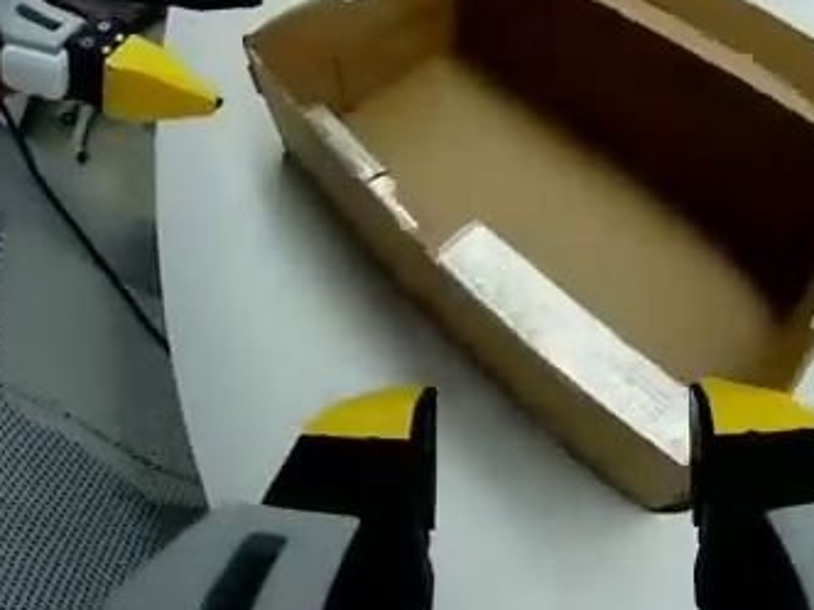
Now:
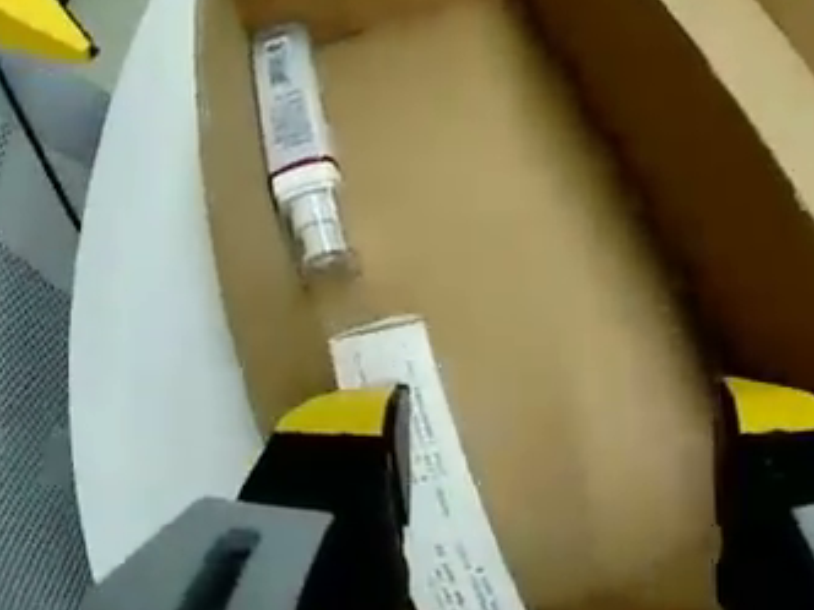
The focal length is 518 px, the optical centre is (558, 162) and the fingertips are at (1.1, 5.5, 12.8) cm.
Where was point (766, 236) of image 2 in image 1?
[723, 121]
